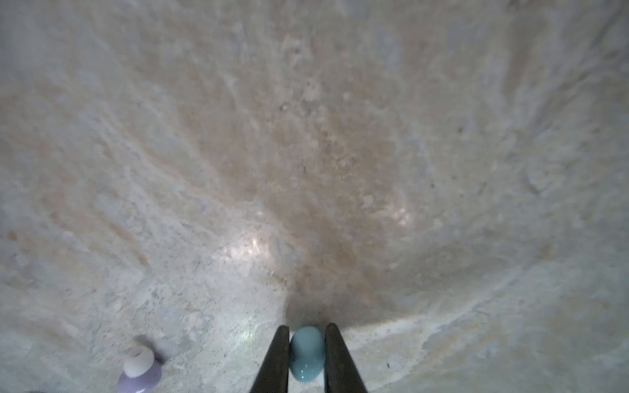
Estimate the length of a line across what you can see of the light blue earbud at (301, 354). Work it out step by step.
Actual size ≈ 1.3 cm
Edges: (289, 354), (325, 354)
Size in the image = 325 - 289 = 36 px
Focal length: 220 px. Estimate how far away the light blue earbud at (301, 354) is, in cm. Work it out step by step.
Distance from the camera = focal length * actual size / size in the image = 220 * 1.3 / 36 = 7.9 cm
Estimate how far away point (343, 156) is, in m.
0.065
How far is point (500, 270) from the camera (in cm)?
7.7
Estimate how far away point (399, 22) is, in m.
0.051
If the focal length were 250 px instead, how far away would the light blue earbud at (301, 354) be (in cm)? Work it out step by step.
Distance from the camera = focal length * actual size / size in the image = 250 * 1.3 / 36 = 9.0 cm
